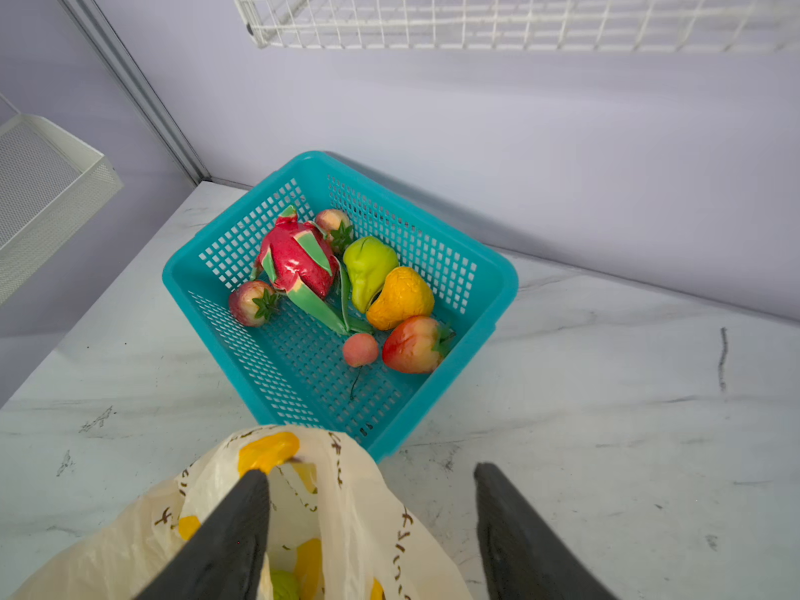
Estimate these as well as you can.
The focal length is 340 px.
> Would the basket near [285, 367] slide through a gap that the yellow fruit near [405, 301] only barely fits through?
no
> If a sorter got both items wrong, which would it have put in the 'large' bin: the yellow fruit near [405, 301] or the basket near [285, 367]?
the yellow fruit
